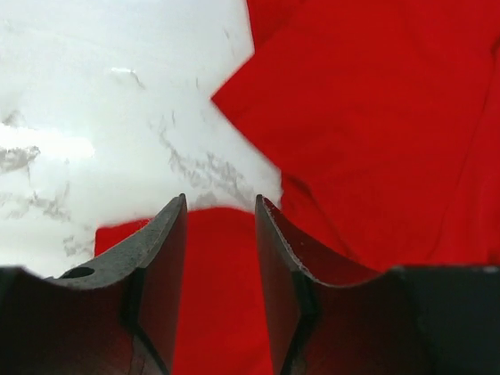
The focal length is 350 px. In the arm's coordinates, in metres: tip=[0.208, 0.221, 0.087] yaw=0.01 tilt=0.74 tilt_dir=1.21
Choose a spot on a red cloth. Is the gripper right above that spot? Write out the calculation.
Red cloth: at (372, 92)
Where the gripper would land: (182, 173)
Gap right in the image ≈ 0.133 m
Gap up in the image ≈ 0.052 m
Image right, in the arm's axes = (cos(yaw), sin(yaw)) = (cos(0.01), sin(0.01)) = (1.000, 0.010)
Image up, in the arm's axes = (-sin(yaw), cos(yaw)) = (-0.010, 1.000)
Move = gap right × image right + gap up × image up = 0.133 × (1.000, 0.010) + 0.052 × (-0.010, 1.000) = (0.132, 0.053) m
Goal = tip + move = (0.208, 0.221) + (0.132, 0.053) = (0.340, 0.274) m
Length of the move = √(0.132² + 0.053²) = 0.142 m
Lined up (within 0.02 m)? 0.142 ≥ 0.02, so no
